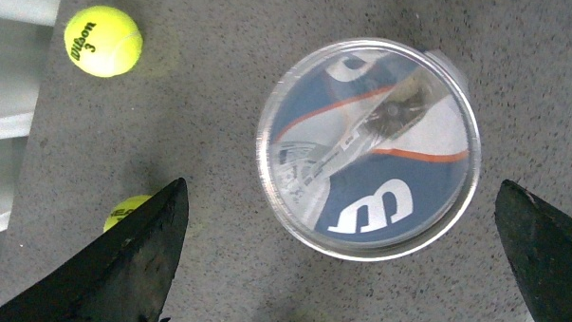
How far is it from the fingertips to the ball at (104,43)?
32.5 cm

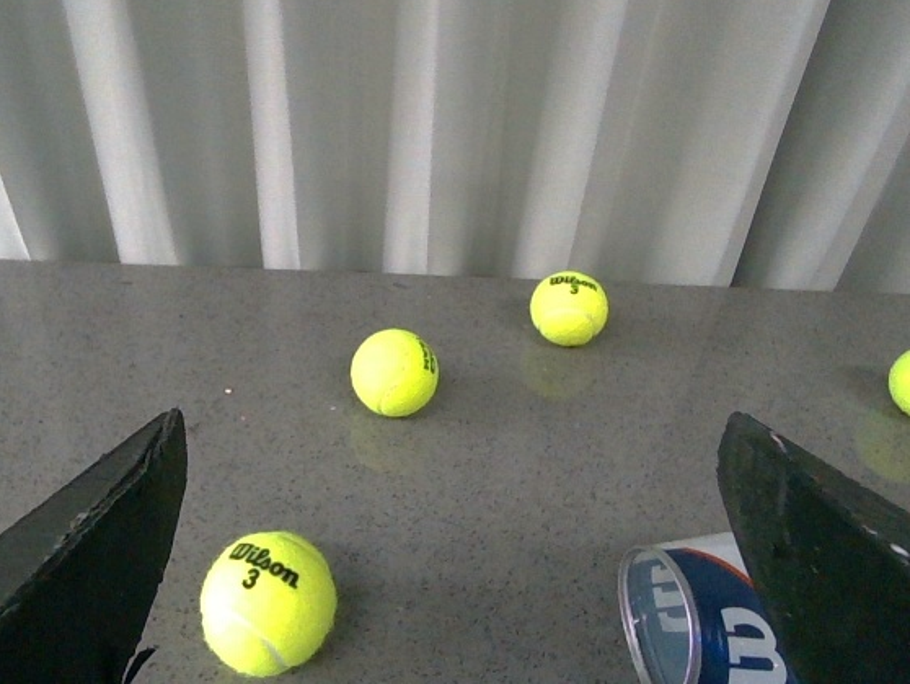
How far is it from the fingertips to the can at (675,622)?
26.5 cm

